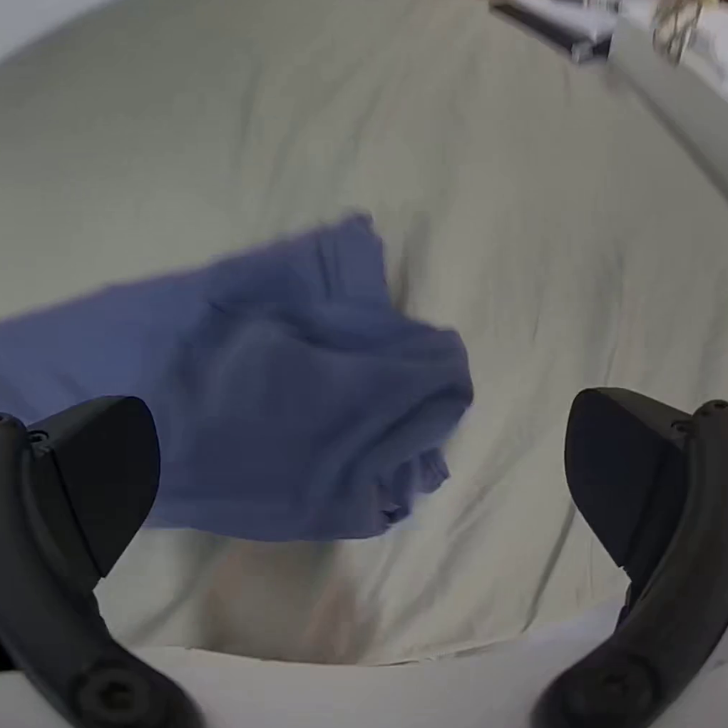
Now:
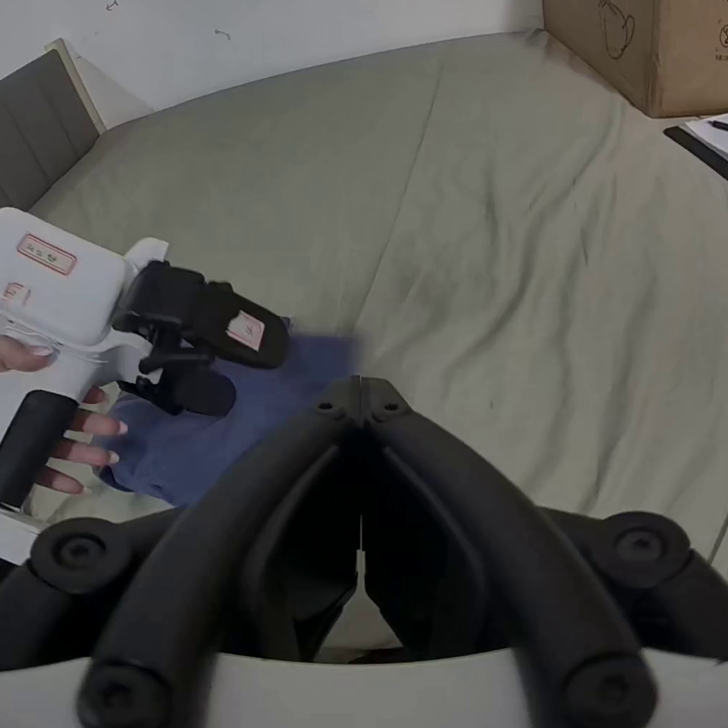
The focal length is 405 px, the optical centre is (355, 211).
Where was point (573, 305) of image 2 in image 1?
[328, 222]
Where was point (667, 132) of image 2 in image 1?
[493, 9]
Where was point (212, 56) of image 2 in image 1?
[23, 5]
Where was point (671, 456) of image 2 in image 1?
[467, 432]
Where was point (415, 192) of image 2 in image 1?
[172, 109]
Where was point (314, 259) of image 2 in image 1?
[62, 208]
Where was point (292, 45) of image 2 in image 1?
out of view
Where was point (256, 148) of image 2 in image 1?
[44, 94]
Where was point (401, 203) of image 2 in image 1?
[155, 125]
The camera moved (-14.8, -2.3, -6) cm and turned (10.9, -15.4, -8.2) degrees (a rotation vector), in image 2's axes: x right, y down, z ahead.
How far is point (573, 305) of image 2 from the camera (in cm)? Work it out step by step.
Same point in image 1: (328, 222)
Lens distortion: too large to triangulate
Depth: about 32.9 cm
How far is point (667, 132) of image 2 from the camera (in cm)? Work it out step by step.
Same point in image 1: (493, 9)
Lens distortion: too large to triangulate
Depth: about 49.1 cm
